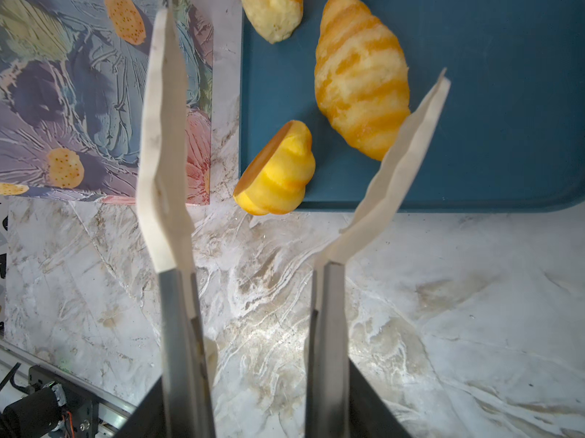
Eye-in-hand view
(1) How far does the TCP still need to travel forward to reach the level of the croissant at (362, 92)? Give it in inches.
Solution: 5 in.
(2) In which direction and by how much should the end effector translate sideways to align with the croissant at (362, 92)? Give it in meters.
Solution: 0.08 m to the right.
